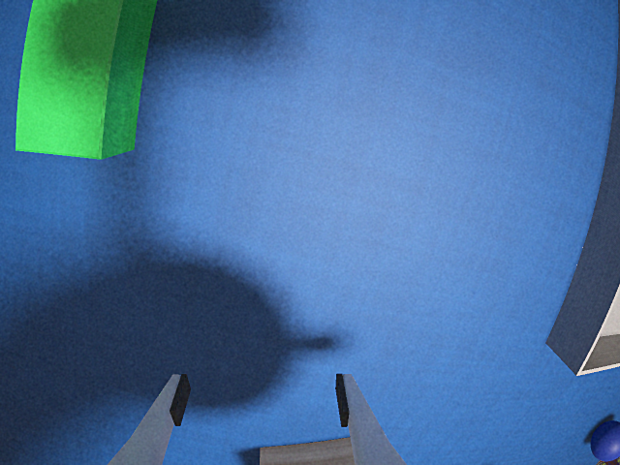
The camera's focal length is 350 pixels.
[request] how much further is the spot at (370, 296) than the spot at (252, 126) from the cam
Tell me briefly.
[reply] The spot at (370, 296) is farther by 2.6 cm.
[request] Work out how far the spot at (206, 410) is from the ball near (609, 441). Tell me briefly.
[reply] approx 33.3 cm
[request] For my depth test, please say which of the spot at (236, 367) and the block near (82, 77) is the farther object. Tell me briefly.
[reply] The spot at (236, 367) is further away.
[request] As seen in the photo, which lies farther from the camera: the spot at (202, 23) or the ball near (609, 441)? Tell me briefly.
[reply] The ball near (609, 441) is farther.
